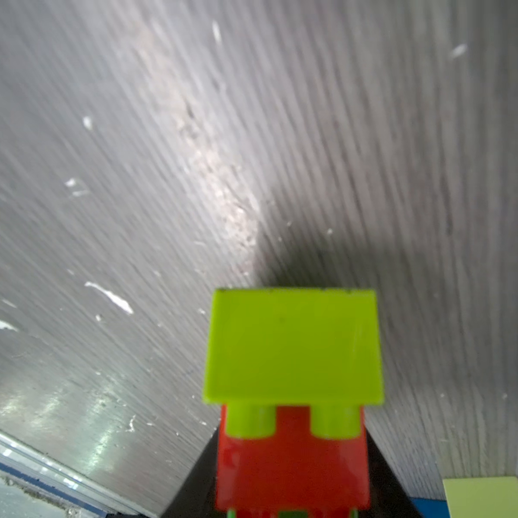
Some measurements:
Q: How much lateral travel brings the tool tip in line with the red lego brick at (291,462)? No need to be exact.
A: The left/right gap between the gripper fingers and the red lego brick at (291,462) measures 2 mm to the left.
